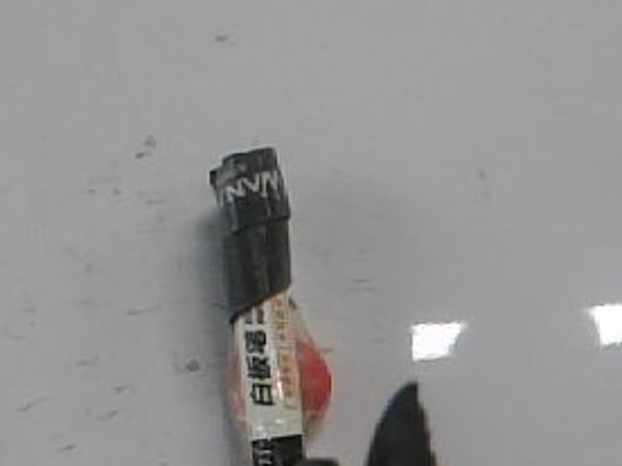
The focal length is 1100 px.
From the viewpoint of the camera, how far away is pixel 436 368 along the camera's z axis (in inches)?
12.88

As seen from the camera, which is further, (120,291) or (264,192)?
(120,291)

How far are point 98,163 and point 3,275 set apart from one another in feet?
0.143

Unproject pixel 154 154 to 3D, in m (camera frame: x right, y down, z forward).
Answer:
(-0.047, -0.024, 0.339)

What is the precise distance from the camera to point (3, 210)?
0.337 meters

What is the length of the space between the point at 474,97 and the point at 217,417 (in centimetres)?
12.5

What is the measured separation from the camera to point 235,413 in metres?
0.311

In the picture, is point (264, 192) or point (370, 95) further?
point (370, 95)

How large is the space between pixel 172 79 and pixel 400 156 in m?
0.073

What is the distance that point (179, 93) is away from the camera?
34.2 centimetres

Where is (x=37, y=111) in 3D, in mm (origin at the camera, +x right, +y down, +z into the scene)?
(-82, -37, 342)

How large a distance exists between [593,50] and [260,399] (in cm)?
15.0

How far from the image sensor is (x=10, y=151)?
34.0 cm

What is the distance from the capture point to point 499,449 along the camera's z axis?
323mm

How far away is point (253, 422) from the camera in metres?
0.299

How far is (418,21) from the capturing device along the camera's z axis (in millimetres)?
344

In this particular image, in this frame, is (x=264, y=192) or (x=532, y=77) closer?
(x=264, y=192)

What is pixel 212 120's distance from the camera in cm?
34.0

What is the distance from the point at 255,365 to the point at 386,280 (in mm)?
53

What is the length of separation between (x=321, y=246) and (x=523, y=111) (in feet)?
0.247

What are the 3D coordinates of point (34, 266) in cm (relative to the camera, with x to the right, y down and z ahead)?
(-8.2, 1.0, 33.4)
